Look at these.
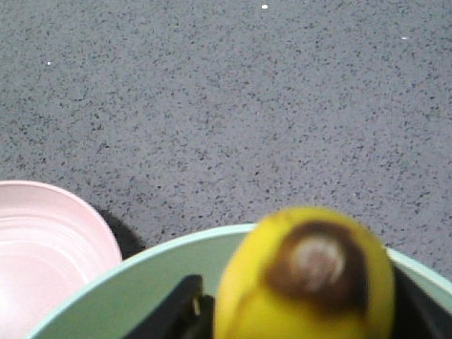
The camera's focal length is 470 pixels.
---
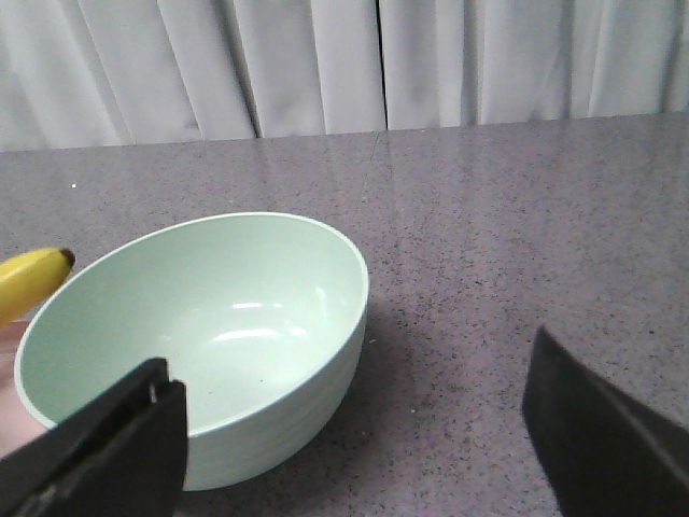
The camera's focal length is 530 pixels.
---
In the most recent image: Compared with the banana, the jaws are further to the right in the image.
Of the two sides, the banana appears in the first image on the right.
